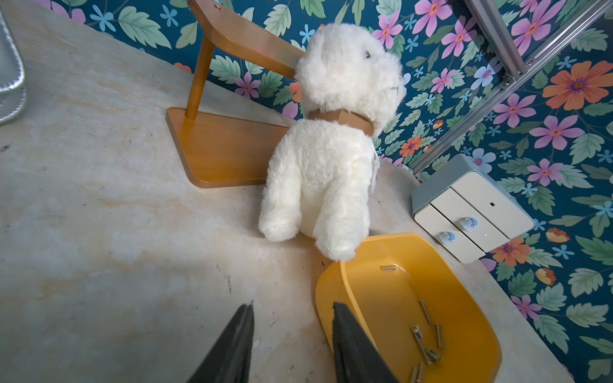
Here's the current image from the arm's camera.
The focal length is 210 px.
The spot at pixel column 421, row 224 or the plush dog at pixel column 332, row 159: which one is farther away from the camera?
the spot at pixel column 421, row 224

Estimate the camera's range to the spot at pixel column 89, row 167. A rough figure will do.
20cm.

Is the spot at pixel column 522, row 24 in excess of 27cm from the lens? Write 1 for yes and 0 for no.
1

please estimate depth for the spot at pixel column 450, row 121
A rough figure will do.
Approximately 75cm.

Tell me the distance from the viewpoint to the spot at pixel column 264, row 55. A rough figure will do.
22cm, roughly.

